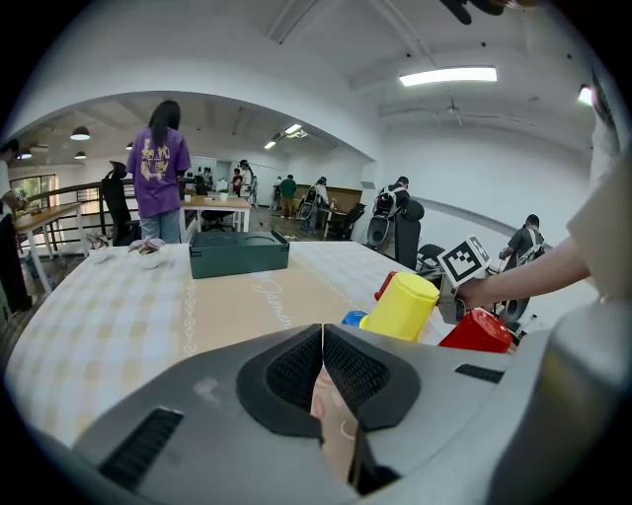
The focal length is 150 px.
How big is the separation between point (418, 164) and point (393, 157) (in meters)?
0.57

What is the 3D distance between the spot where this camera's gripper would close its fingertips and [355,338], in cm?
3.5

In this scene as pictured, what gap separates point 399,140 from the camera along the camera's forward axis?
7.937 ft

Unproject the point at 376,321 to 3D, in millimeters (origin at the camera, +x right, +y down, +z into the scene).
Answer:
(60, 70, 139)

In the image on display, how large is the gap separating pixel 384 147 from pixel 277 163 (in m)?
3.61

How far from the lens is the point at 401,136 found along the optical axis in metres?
2.37

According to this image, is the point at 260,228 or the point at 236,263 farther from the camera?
the point at 260,228

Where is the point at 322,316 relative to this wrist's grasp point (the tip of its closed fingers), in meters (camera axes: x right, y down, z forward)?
(0.000, 0.069, 0.165)

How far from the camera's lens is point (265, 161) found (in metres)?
4.51

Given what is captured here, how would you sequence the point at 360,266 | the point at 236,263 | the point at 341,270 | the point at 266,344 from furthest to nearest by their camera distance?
1. the point at 360,266
2. the point at 341,270
3. the point at 236,263
4. the point at 266,344

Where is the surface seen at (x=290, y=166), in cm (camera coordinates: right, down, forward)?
(-94.8, -301.6, 470.7)

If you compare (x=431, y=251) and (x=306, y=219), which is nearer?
(x=431, y=251)

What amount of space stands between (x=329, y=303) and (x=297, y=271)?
0.467 feet

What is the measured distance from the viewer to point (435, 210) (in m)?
2.19

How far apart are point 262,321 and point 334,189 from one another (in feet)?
13.53

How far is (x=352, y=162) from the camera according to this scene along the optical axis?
11.007 ft

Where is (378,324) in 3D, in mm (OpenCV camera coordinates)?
(61, 72, 135)

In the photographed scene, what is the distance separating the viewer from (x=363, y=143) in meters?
2.44

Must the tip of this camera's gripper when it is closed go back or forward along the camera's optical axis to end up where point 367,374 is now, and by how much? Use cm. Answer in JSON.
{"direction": "back", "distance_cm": 5.3}

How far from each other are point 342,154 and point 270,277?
167.40 inches

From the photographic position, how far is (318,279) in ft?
1.32

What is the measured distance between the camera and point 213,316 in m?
0.21

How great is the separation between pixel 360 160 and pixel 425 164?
4.949 ft

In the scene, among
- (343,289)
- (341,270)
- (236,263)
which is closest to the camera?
(236,263)

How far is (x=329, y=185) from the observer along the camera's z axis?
4002 millimetres

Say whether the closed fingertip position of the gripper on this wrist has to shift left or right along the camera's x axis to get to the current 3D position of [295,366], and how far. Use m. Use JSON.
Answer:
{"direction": "left", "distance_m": 0.020}

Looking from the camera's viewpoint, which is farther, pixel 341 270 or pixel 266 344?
pixel 341 270
